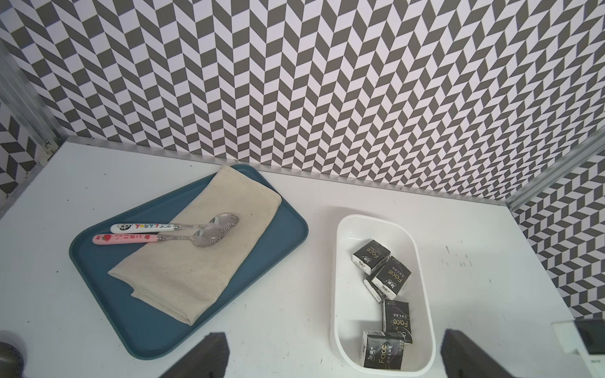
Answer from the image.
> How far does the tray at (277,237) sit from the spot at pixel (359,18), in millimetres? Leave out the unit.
371
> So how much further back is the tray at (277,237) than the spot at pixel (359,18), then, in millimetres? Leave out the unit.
97
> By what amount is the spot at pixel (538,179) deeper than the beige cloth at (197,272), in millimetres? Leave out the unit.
255
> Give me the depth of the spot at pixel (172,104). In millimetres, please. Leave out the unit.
440
